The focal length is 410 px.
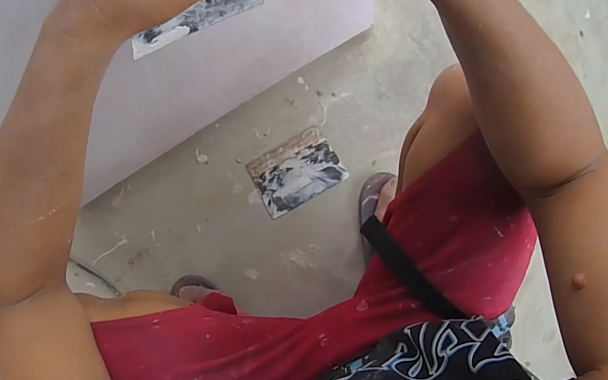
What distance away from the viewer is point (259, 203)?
63.6 cm

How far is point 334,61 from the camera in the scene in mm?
629

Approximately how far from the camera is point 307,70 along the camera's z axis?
24.66 inches

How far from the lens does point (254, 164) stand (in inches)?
24.87

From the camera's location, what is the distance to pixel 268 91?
2.048ft

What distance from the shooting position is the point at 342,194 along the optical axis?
648 mm

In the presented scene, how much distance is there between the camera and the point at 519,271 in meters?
0.386

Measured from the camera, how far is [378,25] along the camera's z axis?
636 millimetres
